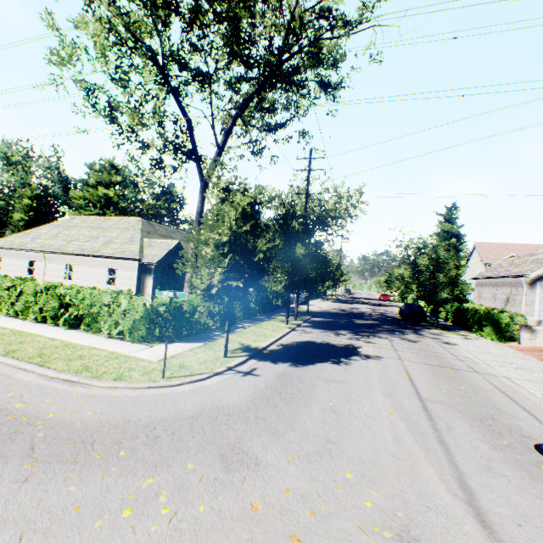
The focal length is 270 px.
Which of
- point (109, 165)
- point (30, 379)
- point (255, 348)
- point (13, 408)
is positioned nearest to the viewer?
point (13, 408)

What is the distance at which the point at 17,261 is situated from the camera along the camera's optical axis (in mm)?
26500

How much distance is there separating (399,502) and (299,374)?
4.88 metres

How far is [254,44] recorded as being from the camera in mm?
15344

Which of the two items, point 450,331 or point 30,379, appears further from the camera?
point 450,331

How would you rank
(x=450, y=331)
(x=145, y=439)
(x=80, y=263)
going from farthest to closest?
1. (x=80, y=263)
2. (x=450, y=331)
3. (x=145, y=439)

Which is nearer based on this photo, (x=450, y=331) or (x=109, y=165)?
(x=450, y=331)

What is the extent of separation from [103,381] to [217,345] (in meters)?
4.55

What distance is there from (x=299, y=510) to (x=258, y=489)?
1.99ft

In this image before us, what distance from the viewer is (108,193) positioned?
5453 centimetres

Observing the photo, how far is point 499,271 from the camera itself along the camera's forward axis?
2659 centimetres

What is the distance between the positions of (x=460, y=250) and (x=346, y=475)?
39787 mm

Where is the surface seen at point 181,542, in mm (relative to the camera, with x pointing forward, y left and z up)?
(2967, 987, -2962)

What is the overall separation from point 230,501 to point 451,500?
3.18m

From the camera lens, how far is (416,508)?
3721mm

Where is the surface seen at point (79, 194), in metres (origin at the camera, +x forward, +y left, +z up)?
(54.59, 38.64, 15.44)

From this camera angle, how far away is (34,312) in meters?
11.8

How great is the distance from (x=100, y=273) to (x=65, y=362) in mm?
17994

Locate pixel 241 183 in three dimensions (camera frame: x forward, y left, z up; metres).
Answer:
(8.86, 0.98, 2.87)

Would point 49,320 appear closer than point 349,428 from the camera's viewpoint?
No

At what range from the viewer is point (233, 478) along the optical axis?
395cm

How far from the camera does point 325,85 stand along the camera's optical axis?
1777 cm

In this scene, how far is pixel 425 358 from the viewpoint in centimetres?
1198
